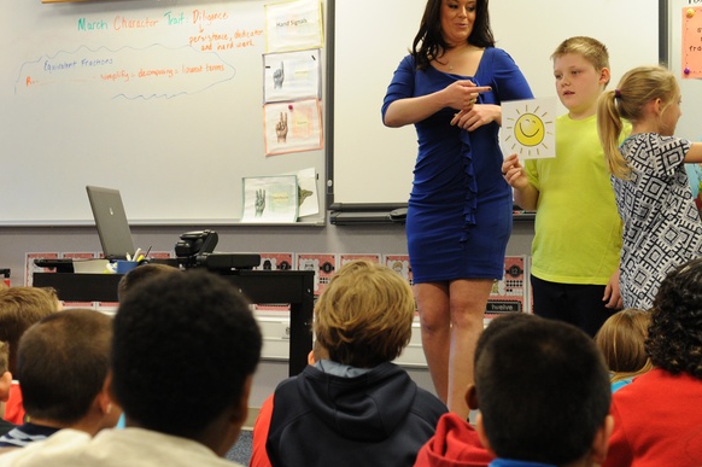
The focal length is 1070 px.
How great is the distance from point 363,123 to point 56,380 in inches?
143

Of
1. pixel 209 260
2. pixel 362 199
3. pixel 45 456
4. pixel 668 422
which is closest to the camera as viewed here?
pixel 45 456

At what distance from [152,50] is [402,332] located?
3915 mm

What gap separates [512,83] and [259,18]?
2.17 meters

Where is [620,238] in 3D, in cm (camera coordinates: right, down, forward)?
(92, 1, 371)

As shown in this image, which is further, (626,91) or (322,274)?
(322,274)

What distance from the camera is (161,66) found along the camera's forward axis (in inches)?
221

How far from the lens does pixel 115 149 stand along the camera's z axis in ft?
18.8

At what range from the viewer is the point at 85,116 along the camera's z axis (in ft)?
19.0

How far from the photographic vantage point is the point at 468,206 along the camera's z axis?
3419 mm

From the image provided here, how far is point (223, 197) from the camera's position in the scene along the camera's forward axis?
5474 millimetres

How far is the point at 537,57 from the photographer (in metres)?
4.83

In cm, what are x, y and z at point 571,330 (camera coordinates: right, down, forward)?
(28, 12, 141)

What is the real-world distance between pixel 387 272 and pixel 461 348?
1.23 metres

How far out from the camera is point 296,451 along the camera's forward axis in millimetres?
1991

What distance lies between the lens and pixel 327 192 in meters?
5.22

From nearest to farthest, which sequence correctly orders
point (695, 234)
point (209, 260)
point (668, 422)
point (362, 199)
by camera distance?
1. point (668, 422)
2. point (695, 234)
3. point (209, 260)
4. point (362, 199)

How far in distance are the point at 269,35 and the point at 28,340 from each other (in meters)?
3.89

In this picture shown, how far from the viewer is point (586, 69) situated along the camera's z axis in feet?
12.3

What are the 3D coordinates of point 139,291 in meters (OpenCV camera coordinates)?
(-0.24, 0.07, 1.21)

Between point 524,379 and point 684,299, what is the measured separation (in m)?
0.70

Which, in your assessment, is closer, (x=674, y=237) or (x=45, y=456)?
(x=45, y=456)

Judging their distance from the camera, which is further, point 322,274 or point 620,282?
point 322,274
